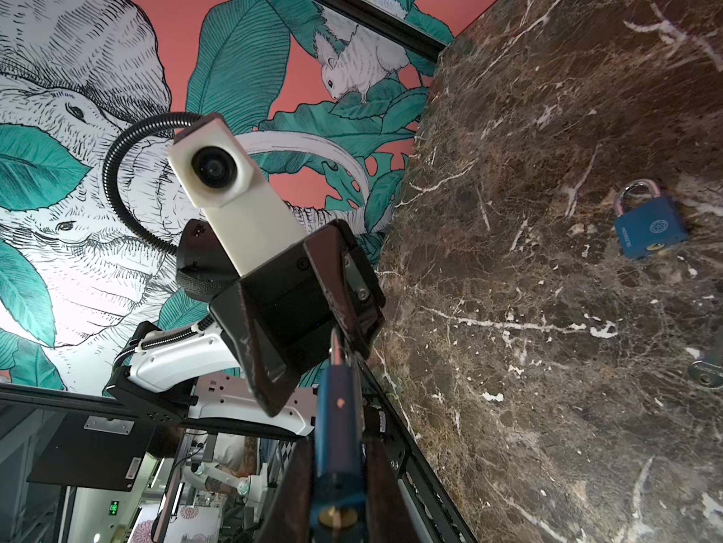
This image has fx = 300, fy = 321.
* **depth separation the blue padlock at column 338, row 423 to the spot at pixel column 77, row 210:** 21.0 inches
* **distance from camera to the spot at pixel column 104, row 90:** 23.6 inches
* **the spot at pixel column 399, row 509 depth (from camera):** 2.5 inches
